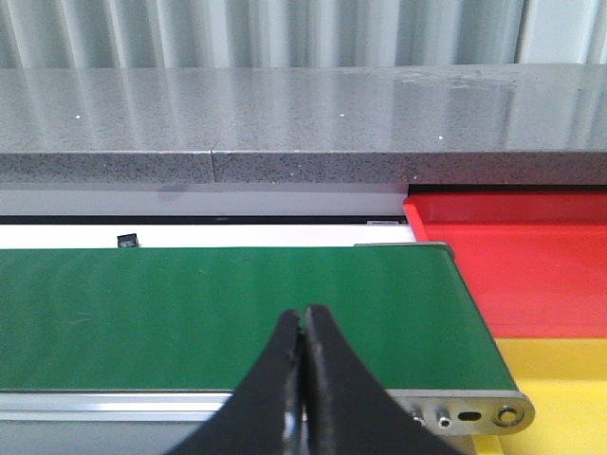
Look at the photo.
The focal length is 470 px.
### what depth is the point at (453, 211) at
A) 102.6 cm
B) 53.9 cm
B

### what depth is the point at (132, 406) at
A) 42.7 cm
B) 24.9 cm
B

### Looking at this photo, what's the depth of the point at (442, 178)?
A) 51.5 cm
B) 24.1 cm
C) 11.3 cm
A

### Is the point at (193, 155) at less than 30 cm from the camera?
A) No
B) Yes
A

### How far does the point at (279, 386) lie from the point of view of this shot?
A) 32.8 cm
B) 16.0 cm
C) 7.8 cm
C

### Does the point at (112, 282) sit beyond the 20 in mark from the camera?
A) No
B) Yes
A

